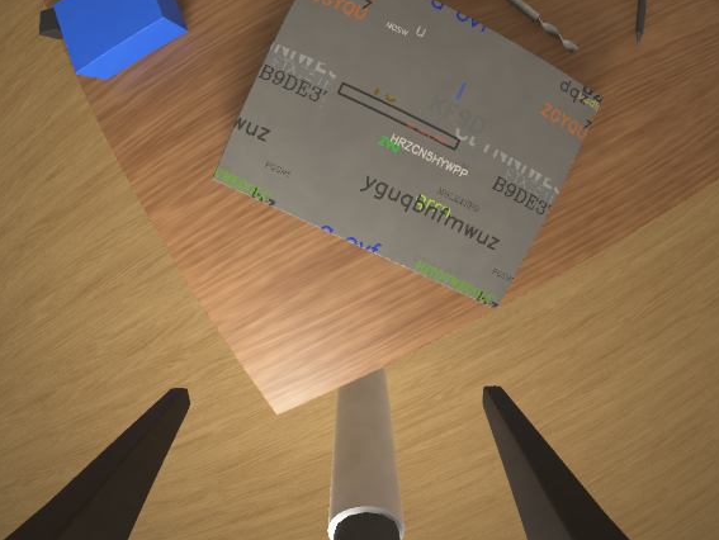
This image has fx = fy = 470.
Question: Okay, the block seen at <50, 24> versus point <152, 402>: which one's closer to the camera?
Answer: block seen at <50, 24>

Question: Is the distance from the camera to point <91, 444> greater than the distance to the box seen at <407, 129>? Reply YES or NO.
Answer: YES.

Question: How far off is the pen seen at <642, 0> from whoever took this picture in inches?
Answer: 13.5

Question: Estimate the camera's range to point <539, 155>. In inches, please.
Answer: 13.6

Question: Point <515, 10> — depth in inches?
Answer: 14.1

